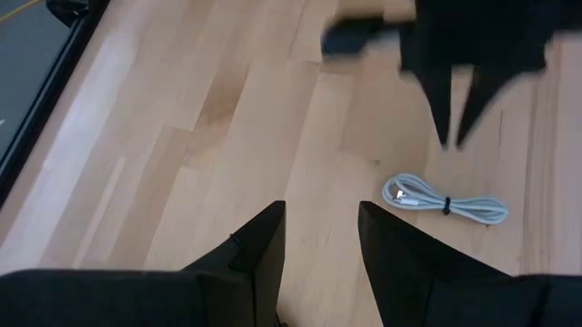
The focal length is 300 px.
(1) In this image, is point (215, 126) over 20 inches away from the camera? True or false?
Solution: false
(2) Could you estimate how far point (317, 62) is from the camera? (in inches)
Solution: ~14.8 inches
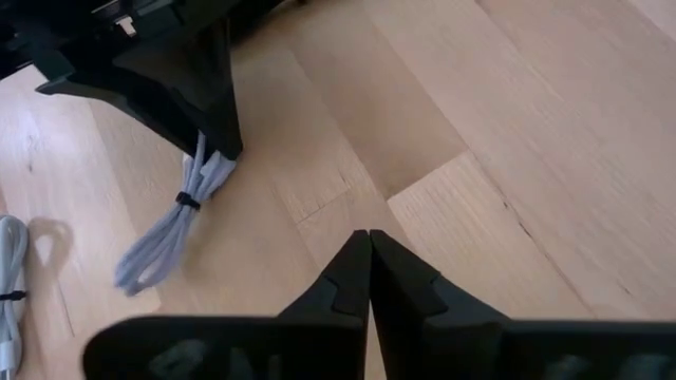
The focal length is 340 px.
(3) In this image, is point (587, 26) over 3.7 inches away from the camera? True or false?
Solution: true
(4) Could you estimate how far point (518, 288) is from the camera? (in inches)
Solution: ~6.0 inches
